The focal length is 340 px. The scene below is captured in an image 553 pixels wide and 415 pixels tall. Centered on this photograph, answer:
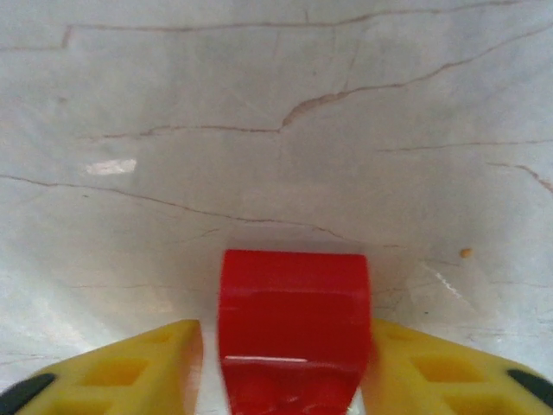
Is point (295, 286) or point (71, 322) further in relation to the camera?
point (71, 322)

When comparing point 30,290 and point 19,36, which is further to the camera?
point 30,290

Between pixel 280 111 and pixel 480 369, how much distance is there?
60mm

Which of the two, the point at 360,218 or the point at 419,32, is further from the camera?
the point at 360,218

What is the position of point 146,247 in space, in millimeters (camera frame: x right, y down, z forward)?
(-29, 9, 77)

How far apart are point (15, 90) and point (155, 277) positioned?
4.9cm

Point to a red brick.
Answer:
(294, 303)

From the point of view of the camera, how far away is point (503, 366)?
0.064 m

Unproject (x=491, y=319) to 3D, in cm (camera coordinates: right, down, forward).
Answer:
(5.8, 2.9, 8.8)

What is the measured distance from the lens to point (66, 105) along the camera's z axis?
55mm

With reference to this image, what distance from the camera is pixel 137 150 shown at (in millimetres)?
60

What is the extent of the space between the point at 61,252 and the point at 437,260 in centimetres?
8.7

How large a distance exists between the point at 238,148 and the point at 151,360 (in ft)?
0.152

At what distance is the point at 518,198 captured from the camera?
6.3 centimetres

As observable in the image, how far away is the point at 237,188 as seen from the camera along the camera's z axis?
2.54 inches

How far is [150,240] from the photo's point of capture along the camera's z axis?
0.075 metres

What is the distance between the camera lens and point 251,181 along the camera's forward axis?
0.063 metres

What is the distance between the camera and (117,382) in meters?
0.072
